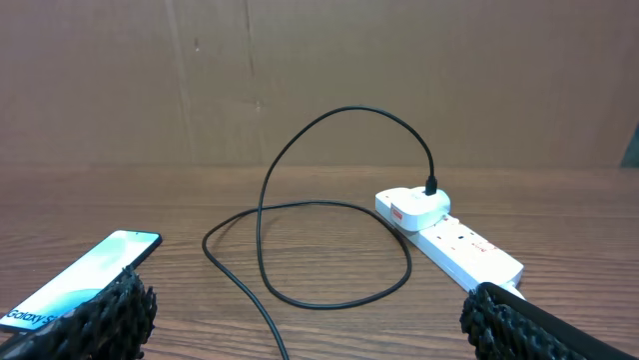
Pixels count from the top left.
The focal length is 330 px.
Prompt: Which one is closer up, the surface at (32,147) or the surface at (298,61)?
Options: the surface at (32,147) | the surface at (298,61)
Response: the surface at (298,61)

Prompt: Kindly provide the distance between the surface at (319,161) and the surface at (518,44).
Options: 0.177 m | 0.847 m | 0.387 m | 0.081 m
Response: 0.387 m

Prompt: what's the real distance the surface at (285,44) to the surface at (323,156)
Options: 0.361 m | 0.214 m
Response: 0.214 m

